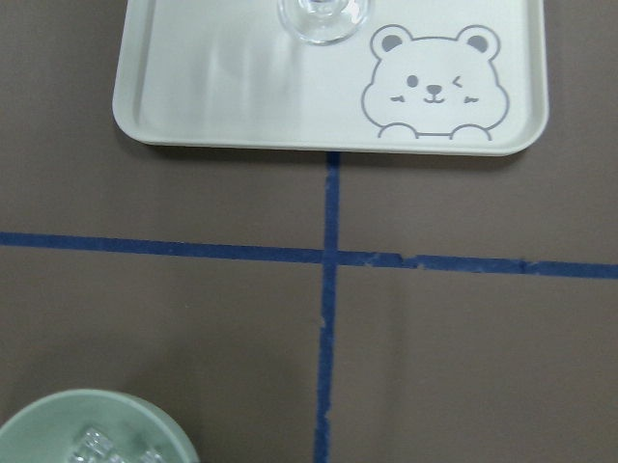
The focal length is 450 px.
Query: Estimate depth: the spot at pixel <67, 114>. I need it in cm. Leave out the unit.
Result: 34.6
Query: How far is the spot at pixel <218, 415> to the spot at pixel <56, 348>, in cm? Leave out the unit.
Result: 12.6
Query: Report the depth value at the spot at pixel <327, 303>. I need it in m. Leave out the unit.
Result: 0.304
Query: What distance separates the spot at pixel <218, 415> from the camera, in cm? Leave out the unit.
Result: 29.7
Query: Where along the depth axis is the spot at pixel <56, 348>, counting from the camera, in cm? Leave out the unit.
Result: 31.4
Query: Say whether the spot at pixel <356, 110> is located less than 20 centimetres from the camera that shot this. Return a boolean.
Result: False
